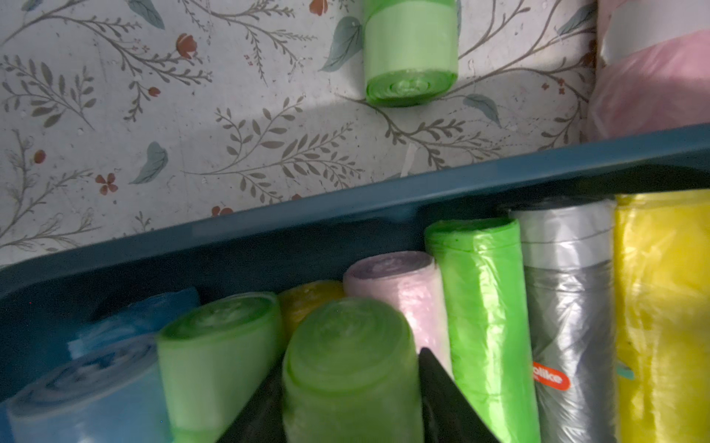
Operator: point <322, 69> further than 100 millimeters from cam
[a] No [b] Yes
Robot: b
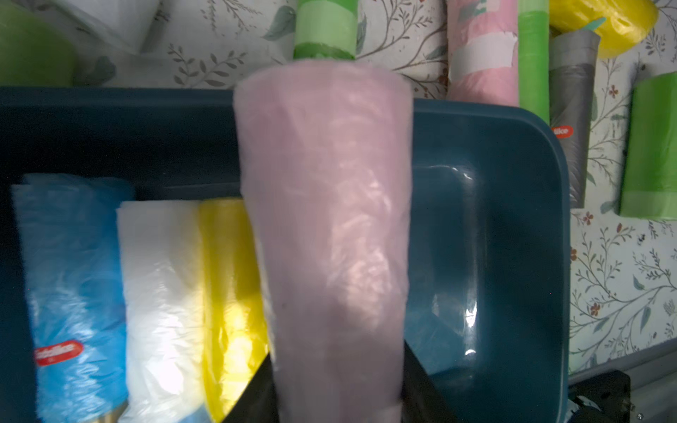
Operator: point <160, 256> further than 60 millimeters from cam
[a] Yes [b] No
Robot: a
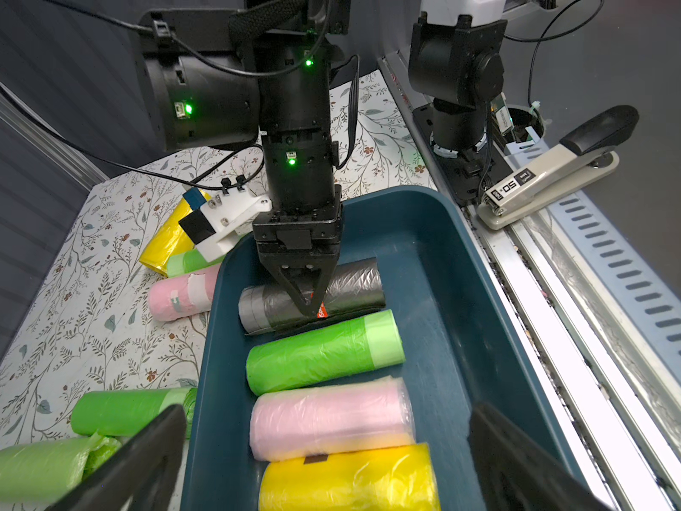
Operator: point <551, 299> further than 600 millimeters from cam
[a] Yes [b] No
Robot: b
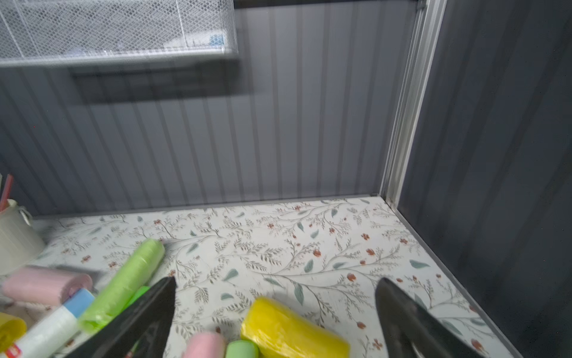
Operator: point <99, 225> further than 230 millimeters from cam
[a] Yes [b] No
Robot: a
